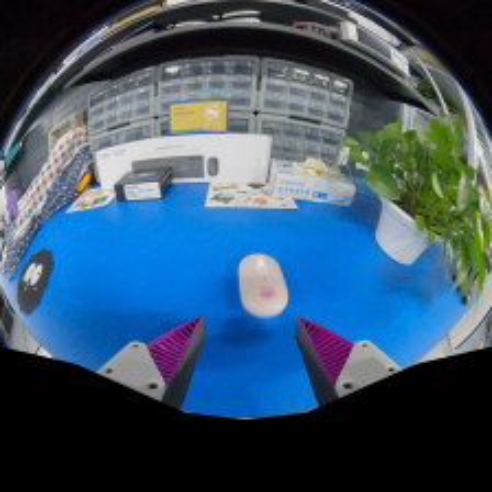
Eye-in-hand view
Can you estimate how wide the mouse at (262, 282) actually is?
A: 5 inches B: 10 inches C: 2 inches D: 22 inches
C
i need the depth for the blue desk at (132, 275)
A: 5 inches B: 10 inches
B
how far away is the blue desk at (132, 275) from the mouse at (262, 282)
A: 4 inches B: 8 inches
B
